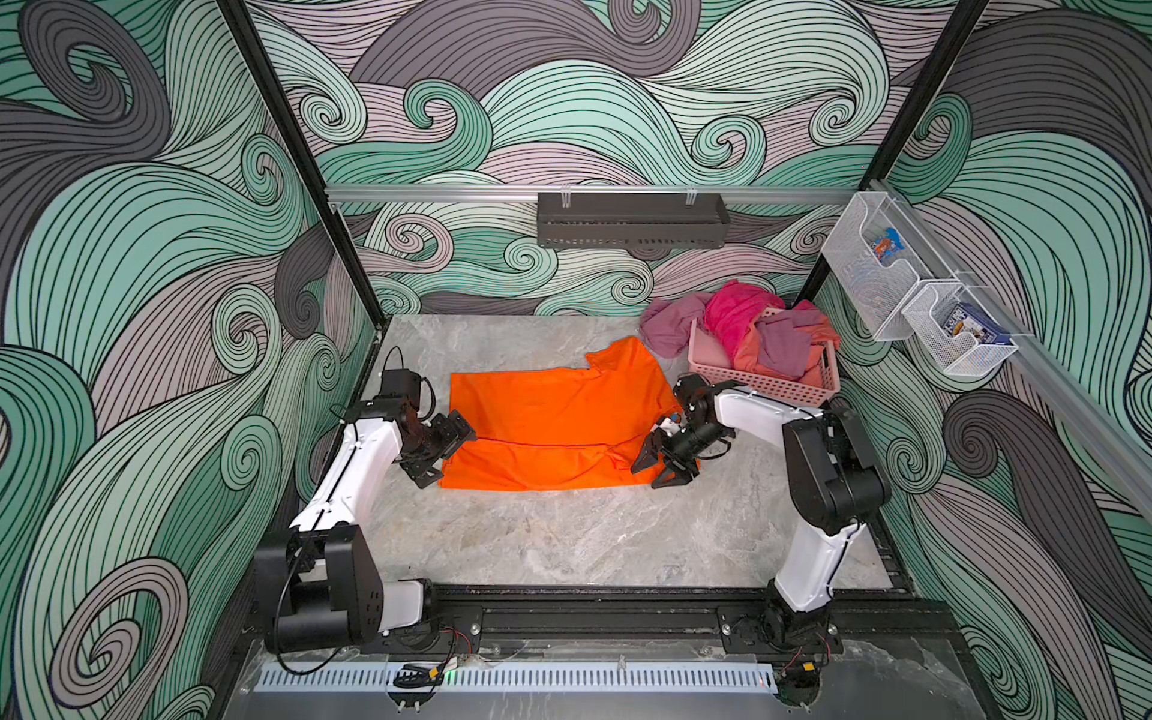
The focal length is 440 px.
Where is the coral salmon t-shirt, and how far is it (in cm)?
(822, 336), 108.6 cm
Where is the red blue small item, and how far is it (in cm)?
(891, 241), 84.1 cm
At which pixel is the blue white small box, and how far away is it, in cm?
(964, 318), 68.0 cm
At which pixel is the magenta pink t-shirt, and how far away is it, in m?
(733, 309), 1.089 m
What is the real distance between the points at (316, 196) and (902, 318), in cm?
118.4
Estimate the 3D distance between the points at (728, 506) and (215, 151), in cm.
111.7
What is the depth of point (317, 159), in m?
0.924
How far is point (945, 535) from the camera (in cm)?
78.3
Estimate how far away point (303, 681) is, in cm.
70.4
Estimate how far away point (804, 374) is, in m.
1.055
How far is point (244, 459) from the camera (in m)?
0.758
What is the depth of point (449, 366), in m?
1.143
